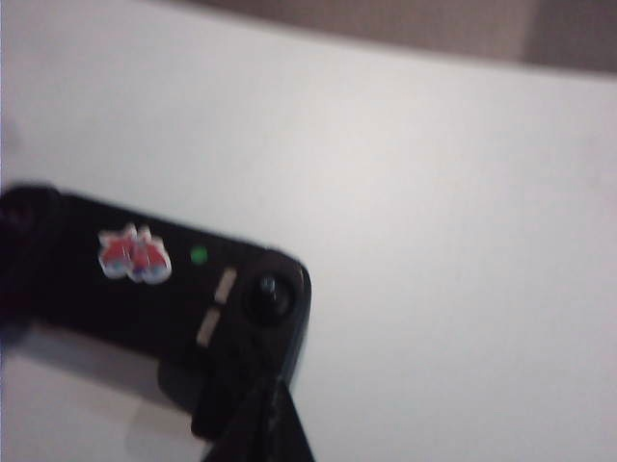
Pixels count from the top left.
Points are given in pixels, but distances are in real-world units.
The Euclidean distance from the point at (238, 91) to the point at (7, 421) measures 26.6 cm.
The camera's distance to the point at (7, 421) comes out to 25.9 cm.
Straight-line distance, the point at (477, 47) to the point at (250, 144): 108.1 cm.
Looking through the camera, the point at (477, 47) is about 118.7 cm away.
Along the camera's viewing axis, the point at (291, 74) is 34.4 cm out.
